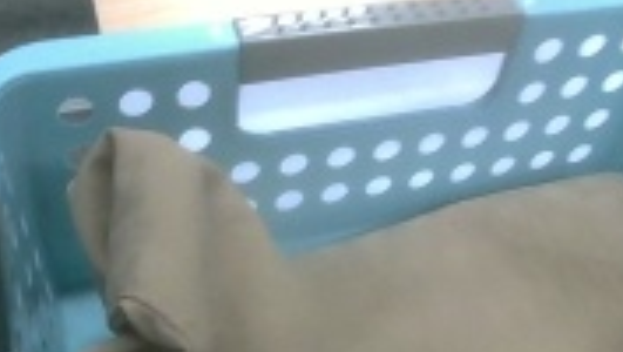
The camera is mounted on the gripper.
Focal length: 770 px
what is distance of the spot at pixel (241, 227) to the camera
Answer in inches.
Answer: around 6.3 in
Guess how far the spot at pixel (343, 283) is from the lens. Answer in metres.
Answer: around 0.229 m
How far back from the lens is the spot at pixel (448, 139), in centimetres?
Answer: around 23.8 cm
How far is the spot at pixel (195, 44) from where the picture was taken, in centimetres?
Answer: around 18.6 cm
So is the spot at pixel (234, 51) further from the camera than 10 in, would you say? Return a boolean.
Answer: false
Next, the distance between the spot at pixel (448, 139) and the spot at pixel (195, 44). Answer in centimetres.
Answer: around 9.0 cm
